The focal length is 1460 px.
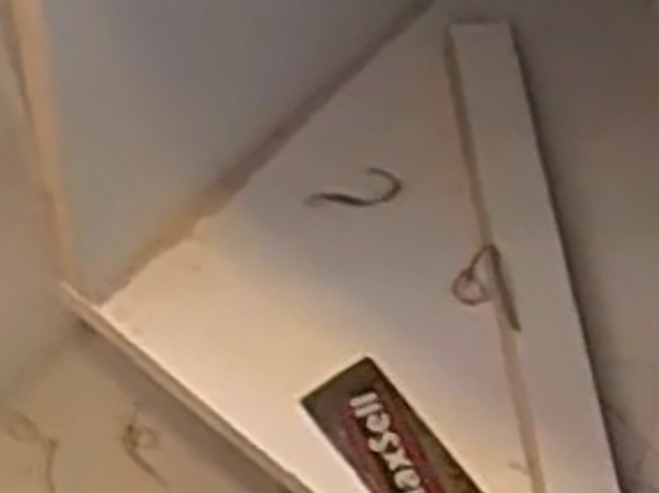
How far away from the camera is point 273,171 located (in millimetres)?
755

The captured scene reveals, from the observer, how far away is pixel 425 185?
754mm

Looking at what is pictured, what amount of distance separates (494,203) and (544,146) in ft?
0.143

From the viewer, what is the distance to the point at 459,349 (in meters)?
0.713

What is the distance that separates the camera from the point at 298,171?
0.756 meters

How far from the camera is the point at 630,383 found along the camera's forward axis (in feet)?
2.330

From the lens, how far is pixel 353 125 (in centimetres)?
77.0

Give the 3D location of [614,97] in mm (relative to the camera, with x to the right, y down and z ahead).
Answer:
(142, -74, 731)

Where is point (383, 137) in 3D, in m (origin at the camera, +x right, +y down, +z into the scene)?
(0.028, -0.058, 0.767)

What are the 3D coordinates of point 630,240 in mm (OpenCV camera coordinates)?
(147, -3, 719)

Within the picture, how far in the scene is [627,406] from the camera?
0.716m

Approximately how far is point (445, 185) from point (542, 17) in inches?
4.28

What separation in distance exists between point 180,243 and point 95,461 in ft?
0.534

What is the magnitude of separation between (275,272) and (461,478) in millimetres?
136

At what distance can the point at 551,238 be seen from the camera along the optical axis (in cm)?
72.7

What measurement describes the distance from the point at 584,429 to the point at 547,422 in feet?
0.055

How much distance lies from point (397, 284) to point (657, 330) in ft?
0.418

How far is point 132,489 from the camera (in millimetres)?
810
